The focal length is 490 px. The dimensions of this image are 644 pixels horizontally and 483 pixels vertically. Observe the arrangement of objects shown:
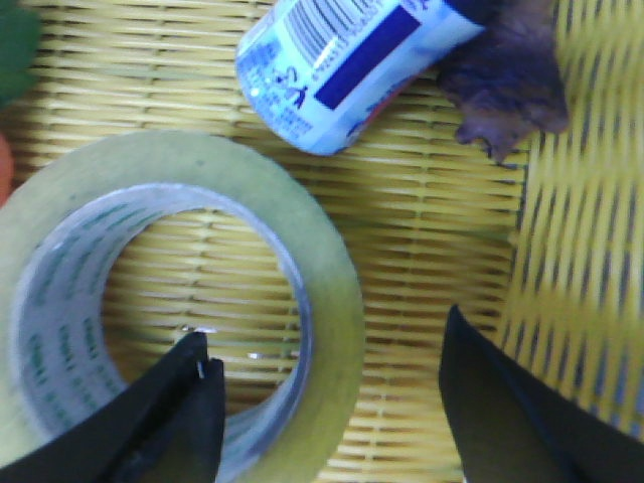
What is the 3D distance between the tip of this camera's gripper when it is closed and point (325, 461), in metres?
0.035

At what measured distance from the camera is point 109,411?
0.263 feet

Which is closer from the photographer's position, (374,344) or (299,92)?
(299,92)

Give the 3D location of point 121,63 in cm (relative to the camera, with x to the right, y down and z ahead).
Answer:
(-7.4, -6.2, 18.7)

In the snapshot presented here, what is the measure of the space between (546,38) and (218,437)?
0.488 feet

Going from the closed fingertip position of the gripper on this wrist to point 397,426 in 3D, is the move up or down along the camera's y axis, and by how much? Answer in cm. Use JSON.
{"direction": "down", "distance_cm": 3.8}

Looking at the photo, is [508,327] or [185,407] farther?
[508,327]

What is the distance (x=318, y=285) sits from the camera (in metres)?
0.135

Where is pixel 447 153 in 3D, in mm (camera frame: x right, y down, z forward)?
(47, -28, 183)

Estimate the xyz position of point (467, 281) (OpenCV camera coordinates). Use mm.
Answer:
(54, 19, 181)

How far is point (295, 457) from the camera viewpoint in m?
0.133

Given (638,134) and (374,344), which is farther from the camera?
(374,344)

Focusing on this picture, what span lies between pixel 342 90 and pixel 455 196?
0.066m

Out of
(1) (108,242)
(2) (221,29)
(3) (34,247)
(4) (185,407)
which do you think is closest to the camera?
(4) (185,407)

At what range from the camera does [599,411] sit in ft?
0.465

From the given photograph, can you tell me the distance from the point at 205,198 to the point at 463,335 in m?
0.078

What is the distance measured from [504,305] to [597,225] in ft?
0.144

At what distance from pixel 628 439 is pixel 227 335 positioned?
136mm

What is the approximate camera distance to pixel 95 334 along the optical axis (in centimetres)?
17.4

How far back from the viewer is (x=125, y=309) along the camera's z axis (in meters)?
0.182

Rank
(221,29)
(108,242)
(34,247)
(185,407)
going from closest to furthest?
(185,407) → (34,247) → (108,242) → (221,29)

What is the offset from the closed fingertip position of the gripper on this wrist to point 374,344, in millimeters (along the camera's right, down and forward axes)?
(17, 10, 63)

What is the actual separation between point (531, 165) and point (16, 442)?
0.182 metres

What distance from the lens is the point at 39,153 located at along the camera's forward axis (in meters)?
0.185

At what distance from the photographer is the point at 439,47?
136 millimetres

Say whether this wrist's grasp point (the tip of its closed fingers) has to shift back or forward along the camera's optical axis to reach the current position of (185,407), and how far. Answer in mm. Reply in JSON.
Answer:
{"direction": "back", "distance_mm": 25}

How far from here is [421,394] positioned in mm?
178
